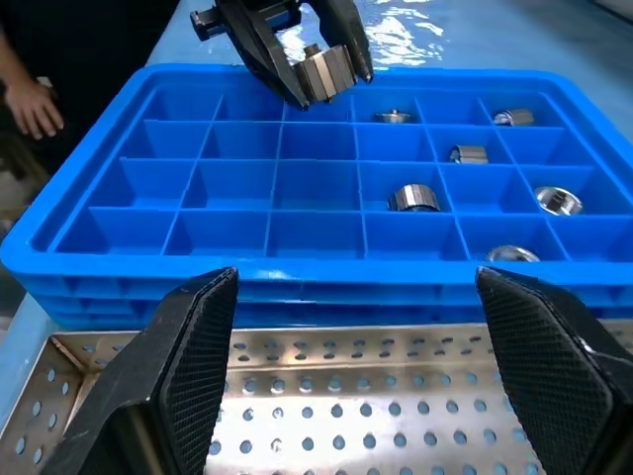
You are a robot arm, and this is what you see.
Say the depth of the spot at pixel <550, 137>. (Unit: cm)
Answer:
Approx. 30.5 cm.
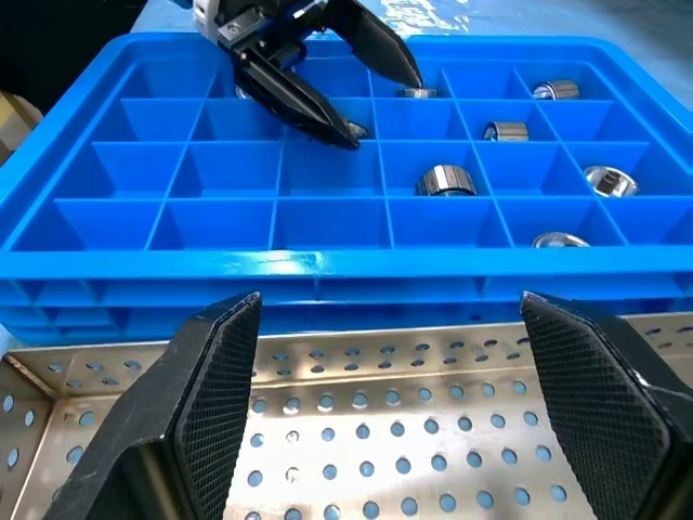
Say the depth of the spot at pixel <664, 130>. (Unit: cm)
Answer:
Approx. 25.1 cm.
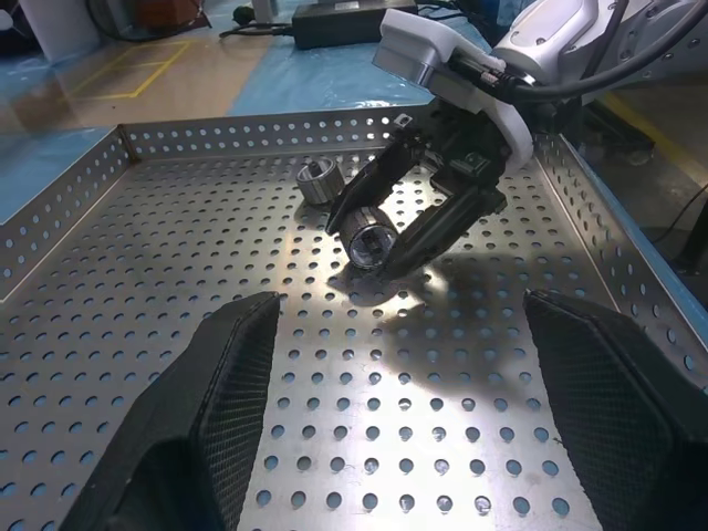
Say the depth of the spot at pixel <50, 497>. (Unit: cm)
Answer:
Approx. 18.5 cm.
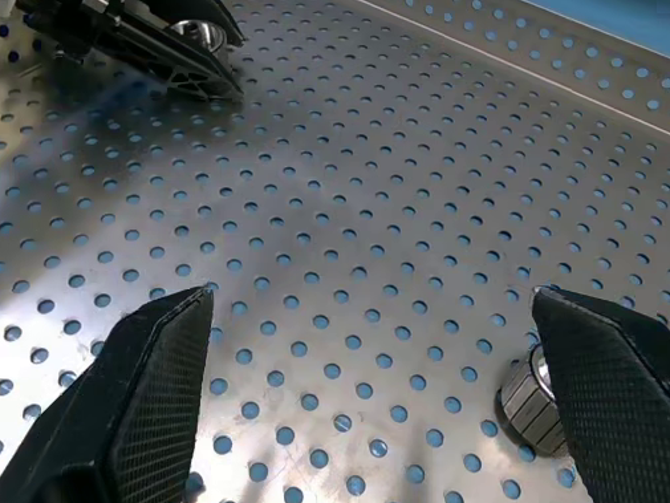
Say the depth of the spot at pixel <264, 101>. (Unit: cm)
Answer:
Approx. 28.9 cm.
